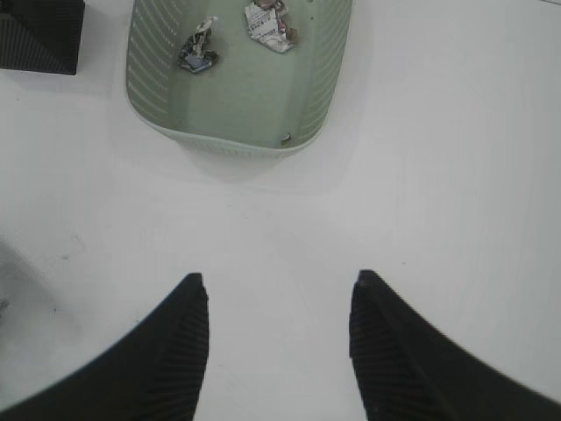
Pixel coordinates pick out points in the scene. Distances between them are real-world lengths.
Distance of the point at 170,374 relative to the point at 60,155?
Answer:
0.359m
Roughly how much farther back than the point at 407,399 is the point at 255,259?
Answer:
0.311m
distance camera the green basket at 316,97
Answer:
0.389m
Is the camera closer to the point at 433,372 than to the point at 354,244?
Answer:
Yes
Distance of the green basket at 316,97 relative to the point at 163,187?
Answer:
0.160m
